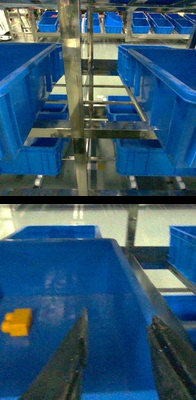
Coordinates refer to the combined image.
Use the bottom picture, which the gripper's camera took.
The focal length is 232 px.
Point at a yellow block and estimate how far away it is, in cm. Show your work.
Location: (18, 322)
Edge pixels: (2, 322), (31, 322)
Apparent span = 31 − 2 = 29 px
Real span ≈ 6.3 cm
Depth = focal length × real span / apparent span = 232 × 6.3 / 29 = 50.4 cm
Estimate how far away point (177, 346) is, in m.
0.078
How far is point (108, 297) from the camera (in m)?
0.651
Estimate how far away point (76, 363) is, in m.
0.076
